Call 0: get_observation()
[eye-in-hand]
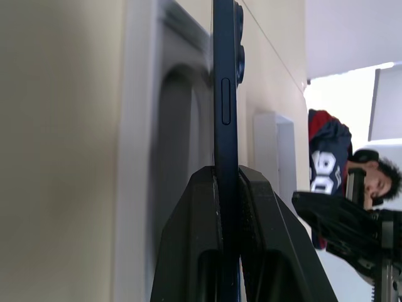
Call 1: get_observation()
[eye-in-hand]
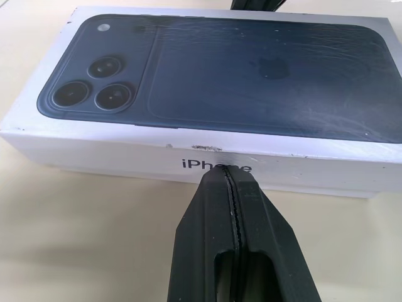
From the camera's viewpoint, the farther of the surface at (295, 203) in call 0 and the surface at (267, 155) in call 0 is the surface at (267, 155) in call 0.
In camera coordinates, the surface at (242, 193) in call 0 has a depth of 0.078 m.
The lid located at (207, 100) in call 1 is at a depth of 0.101 m.
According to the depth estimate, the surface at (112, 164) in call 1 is 0.114 m from the camera.
